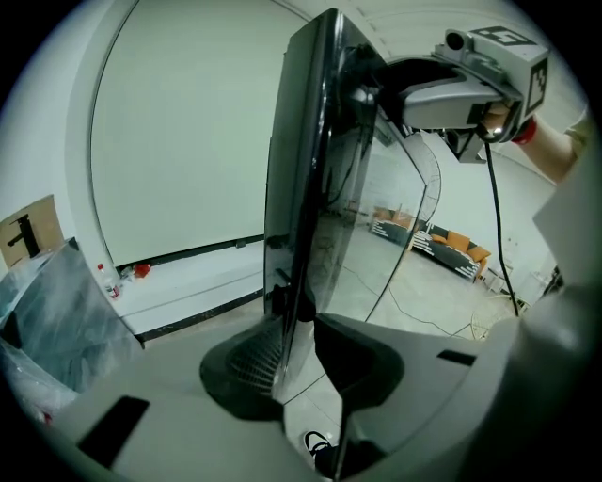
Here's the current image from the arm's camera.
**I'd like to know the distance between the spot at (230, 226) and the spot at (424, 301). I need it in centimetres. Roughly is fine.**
About 220 cm.

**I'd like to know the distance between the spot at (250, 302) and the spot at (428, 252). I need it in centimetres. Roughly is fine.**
About 326 cm.

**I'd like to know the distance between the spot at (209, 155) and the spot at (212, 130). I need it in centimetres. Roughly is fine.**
About 15 cm.

